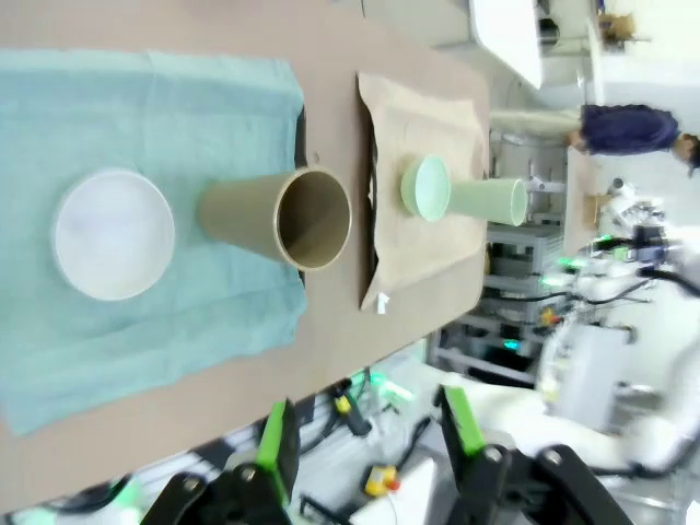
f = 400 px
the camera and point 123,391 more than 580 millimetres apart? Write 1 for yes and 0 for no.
0

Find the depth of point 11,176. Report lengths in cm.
25.2 centimetres

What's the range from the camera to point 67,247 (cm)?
30.0 centimetres

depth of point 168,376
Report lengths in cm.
42.8 centimetres

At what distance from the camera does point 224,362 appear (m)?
0.513 metres

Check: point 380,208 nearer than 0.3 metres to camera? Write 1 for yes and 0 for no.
0

